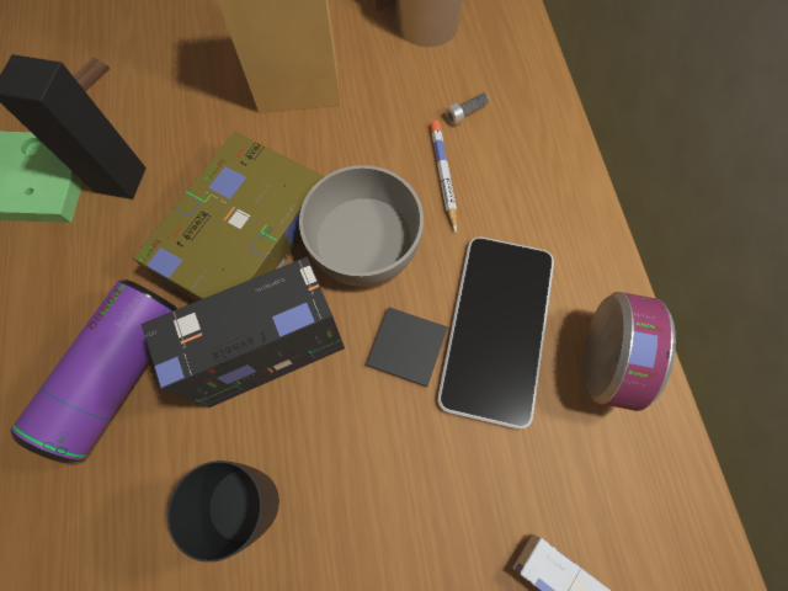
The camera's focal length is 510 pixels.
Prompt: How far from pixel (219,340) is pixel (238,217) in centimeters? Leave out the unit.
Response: 13.2

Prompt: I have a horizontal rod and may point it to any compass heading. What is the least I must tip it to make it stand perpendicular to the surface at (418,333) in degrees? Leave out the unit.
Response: 90

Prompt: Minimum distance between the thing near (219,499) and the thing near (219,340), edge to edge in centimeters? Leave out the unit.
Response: 5.1

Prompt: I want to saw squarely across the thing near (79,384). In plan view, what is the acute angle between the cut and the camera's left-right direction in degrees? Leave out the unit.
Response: 26

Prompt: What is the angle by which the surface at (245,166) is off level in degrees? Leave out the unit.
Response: 0

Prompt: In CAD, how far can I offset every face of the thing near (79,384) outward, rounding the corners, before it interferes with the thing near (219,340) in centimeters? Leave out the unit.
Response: 1.9

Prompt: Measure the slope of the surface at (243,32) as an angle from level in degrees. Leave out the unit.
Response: 90

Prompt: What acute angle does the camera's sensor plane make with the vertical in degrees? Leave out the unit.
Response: 70

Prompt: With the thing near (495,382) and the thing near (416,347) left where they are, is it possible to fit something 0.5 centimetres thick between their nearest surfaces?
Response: no

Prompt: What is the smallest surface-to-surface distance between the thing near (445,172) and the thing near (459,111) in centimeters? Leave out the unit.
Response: 1.1

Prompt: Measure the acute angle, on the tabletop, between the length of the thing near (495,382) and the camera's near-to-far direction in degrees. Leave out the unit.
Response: 13

